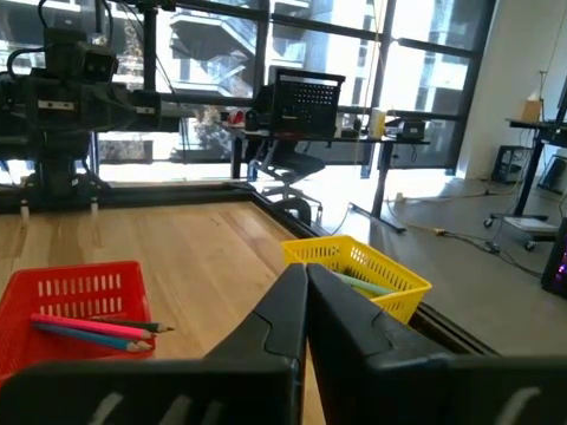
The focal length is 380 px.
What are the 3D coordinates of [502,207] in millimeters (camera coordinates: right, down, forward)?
(2414, -58, 4263)

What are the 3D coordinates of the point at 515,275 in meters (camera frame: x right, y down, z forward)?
(1.570, 0.428, 2.616)

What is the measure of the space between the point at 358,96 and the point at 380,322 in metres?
4.316

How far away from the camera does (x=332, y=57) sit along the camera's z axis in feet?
12.739

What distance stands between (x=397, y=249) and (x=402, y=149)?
211.1 cm

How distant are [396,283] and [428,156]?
184.68 inches

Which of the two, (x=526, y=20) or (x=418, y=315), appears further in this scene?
(x=526, y=20)

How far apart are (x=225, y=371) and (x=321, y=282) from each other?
57 millimetres

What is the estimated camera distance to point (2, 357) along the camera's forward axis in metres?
0.271

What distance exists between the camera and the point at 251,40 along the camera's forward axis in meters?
3.472

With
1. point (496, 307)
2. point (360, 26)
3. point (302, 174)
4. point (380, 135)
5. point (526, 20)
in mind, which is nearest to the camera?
point (496, 307)

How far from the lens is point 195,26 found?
3.259 meters

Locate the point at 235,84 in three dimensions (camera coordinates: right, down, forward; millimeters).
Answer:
(-442, -1181, 3519)

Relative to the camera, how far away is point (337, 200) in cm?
383.6

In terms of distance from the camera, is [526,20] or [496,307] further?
[526,20]

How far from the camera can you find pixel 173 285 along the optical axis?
0.469 meters

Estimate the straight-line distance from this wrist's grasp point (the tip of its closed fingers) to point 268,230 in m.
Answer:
0.570

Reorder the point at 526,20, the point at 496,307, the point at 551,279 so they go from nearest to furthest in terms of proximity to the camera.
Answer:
the point at 496,307 < the point at 551,279 < the point at 526,20

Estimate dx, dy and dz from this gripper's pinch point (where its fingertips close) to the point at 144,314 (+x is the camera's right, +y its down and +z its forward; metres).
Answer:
(-0.130, 0.071, 0.223)

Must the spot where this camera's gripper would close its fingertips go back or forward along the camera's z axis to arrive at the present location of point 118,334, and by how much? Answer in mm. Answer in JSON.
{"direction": "forward", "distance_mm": 176}

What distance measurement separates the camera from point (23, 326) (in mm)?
322

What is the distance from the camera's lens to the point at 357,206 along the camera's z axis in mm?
3681

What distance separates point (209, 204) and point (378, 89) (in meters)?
3.846

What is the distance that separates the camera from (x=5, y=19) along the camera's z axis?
2510mm

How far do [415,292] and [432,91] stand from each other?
4.627 m

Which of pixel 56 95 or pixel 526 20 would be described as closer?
pixel 56 95

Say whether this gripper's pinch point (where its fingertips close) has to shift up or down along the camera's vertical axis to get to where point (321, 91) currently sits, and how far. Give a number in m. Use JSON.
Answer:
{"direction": "up", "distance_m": 0.799}
